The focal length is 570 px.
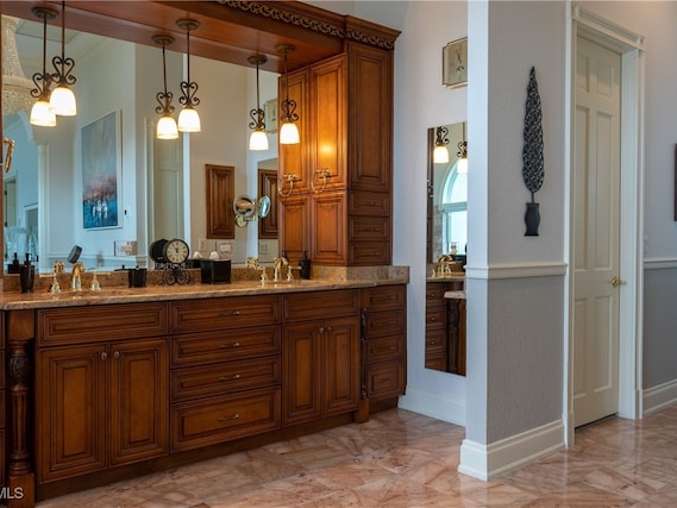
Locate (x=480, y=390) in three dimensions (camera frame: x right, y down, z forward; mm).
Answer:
(714, 691, 2879)

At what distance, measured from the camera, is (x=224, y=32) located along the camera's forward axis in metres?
3.35

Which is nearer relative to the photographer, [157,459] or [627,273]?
[157,459]

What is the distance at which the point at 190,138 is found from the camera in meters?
3.70

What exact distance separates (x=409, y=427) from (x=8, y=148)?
286cm

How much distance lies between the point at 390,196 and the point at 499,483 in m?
2.00

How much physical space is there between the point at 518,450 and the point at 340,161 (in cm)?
205

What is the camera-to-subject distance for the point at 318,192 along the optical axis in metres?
3.94

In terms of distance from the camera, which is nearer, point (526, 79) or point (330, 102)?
point (526, 79)

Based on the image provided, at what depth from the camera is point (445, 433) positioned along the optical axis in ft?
11.5

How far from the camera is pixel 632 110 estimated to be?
150 inches

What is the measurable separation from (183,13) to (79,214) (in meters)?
1.33

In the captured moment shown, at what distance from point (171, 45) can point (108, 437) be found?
2317 mm

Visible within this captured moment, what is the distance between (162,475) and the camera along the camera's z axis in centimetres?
282

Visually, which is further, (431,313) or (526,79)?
(431,313)

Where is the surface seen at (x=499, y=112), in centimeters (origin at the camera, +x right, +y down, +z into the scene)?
(82, -72, 291)

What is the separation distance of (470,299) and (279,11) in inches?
79.9

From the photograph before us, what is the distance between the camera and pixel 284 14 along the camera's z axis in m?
3.42

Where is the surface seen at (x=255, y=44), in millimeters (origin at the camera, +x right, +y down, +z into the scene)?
(-527, -1325, 3566)

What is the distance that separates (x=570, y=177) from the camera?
3.26 metres

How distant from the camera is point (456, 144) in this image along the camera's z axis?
3703 millimetres
